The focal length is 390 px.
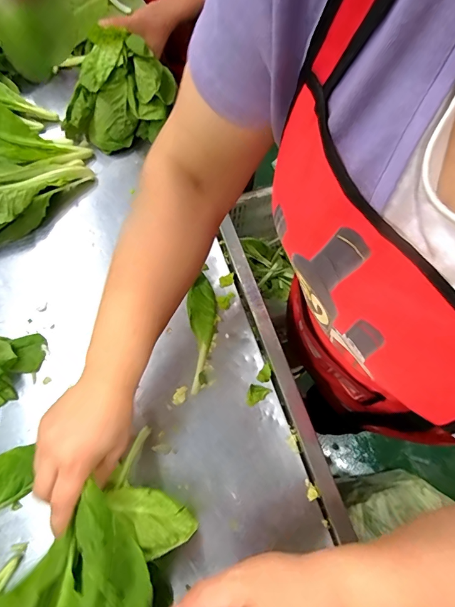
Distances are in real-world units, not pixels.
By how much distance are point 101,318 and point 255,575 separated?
0.764 feet

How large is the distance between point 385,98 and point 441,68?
0.093ft

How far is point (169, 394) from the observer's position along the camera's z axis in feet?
1.707

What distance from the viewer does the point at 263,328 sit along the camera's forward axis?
1.605 ft

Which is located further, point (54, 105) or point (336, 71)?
point (54, 105)

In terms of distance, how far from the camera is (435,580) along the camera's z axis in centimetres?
24.4

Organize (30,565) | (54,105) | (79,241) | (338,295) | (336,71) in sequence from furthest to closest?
(54,105) → (79,241) → (30,565) → (338,295) → (336,71)

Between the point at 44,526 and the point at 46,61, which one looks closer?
the point at 44,526

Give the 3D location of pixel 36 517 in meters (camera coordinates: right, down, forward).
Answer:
(-0.212, 0.236, 0.429)

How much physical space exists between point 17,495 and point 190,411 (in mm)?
208

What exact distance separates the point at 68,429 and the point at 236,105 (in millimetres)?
295

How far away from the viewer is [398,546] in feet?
0.881

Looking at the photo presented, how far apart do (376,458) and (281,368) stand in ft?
3.112

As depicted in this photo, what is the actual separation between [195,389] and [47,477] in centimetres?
18.8

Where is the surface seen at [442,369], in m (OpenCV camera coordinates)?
(0.119, 0.036, 0.215)

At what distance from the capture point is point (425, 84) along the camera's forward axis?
18.1cm

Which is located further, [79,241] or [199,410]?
[79,241]

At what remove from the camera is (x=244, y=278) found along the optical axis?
509 millimetres

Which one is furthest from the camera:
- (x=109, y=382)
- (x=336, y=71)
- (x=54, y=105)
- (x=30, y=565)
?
(x=54, y=105)

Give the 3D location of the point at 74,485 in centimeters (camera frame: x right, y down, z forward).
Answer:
(-12.9, 15.2, 32.5)

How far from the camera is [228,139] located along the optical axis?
33.3 cm

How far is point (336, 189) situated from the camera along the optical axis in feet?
0.733

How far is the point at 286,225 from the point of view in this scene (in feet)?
0.927
